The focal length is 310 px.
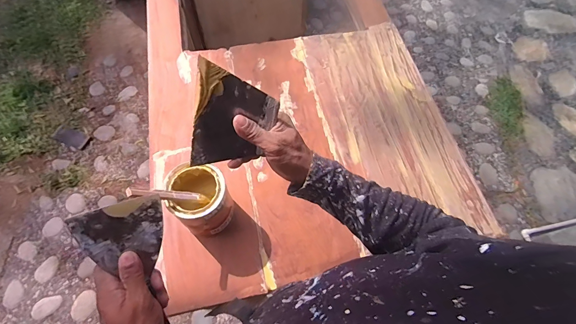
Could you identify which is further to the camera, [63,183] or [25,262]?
[63,183]

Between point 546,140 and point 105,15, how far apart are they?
334.0 centimetres

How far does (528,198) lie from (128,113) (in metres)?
2.545

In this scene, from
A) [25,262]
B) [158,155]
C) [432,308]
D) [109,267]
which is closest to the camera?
[432,308]

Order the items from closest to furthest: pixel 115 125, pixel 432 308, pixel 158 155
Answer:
pixel 432 308
pixel 158 155
pixel 115 125

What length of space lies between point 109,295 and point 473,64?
276.1 centimetres

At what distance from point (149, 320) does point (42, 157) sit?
1964 millimetres

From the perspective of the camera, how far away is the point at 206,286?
598mm

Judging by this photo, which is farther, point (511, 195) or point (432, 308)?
point (511, 195)

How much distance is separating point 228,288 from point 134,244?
0.901 ft

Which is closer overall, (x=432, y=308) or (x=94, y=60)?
(x=432, y=308)

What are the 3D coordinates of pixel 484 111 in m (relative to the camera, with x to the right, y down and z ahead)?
(1.360, -0.352, 2.154)

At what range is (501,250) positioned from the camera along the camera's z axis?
0.271m

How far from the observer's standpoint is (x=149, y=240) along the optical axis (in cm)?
37.8

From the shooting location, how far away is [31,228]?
163.3 cm

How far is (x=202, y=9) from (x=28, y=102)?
4.266 ft

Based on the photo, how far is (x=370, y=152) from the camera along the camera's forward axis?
2.462 ft

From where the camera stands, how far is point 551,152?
2.117 meters

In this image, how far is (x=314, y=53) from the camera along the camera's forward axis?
0.897 m

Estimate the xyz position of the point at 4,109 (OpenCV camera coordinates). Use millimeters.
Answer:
(-1792, -329, 1972)

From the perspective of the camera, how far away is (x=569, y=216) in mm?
1868

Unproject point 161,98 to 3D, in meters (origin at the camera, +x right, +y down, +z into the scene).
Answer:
(-0.331, -0.165, 0.814)

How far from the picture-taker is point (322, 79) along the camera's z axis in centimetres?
84.9
